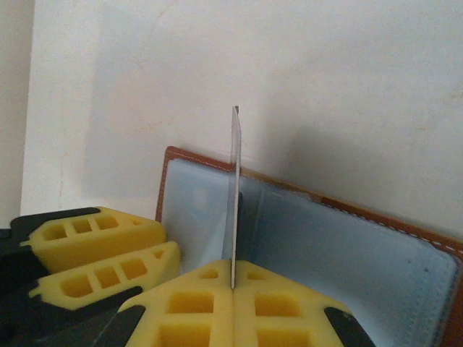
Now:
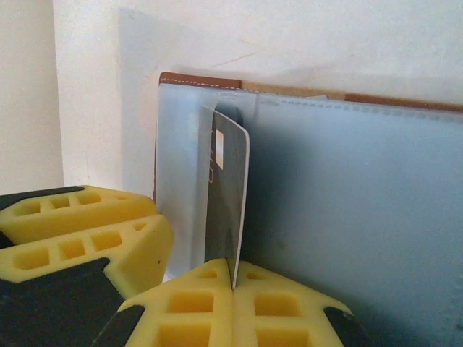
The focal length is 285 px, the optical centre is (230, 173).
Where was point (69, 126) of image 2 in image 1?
[41, 118]
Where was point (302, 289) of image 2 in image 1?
on the gripper
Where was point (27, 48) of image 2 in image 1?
out of view
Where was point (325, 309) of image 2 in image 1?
on the gripper
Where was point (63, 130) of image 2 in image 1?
[30, 118]
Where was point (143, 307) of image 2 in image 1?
on the gripper
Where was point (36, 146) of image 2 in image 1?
out of view
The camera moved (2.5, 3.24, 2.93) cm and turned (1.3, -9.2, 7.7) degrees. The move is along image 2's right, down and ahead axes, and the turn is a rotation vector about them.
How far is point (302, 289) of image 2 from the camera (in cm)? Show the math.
Same point in image 1: it moves with the camera, so can't triangulate
Estimated depth ≈ 7.1 cm
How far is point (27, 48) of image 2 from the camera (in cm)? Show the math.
Same point in image 1: out of view, so can't triangulate
Estimated depth ≈ 48.2 cm
